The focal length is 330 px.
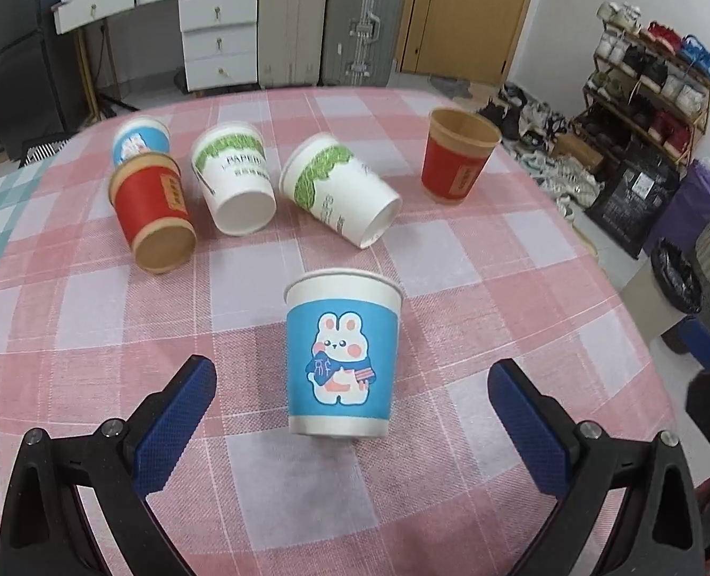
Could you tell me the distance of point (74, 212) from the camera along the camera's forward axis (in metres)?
0.26

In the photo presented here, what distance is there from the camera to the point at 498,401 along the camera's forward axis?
0.10 metres

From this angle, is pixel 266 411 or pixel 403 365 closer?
pixel 266 411

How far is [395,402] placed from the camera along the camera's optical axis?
0.673 ft

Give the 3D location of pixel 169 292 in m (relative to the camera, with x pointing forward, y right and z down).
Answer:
(0.228, -0.145, 0.005)

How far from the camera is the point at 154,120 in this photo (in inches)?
10.37

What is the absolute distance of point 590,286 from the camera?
0.944 ft

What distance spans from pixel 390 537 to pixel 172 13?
2.14 meters

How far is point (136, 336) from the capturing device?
0.662ft

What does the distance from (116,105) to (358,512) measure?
2.12 m

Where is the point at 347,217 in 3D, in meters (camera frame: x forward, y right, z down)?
(0.242, -0.006, -0.053)

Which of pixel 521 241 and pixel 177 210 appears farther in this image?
pixel 521 241

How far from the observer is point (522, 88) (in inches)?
75.76

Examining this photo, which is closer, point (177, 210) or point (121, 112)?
point (177, 210)

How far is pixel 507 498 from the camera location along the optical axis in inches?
6.67

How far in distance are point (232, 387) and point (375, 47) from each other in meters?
1.57

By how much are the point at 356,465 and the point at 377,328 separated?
8.9cm

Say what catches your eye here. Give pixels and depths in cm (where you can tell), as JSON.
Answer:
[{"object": "shoe rack", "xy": [647, 85]}, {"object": "blue rabbit-print paper cup", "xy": [341, 359], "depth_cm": 15.5}, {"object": "red cup", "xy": [155, 213], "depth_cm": 20.2}, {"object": "pink checked tablecloth", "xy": [493, 271], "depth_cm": 28.1}]
